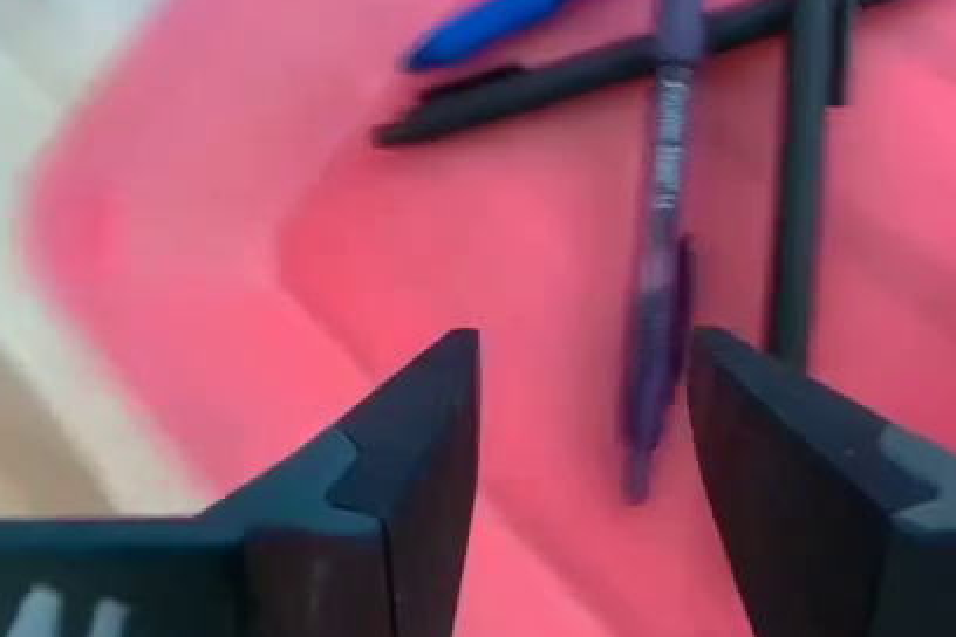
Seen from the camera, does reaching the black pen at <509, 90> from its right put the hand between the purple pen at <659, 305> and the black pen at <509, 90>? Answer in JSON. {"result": "yes"}
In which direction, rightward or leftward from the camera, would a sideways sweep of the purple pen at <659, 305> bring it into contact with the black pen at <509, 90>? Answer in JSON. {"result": "leftward"}
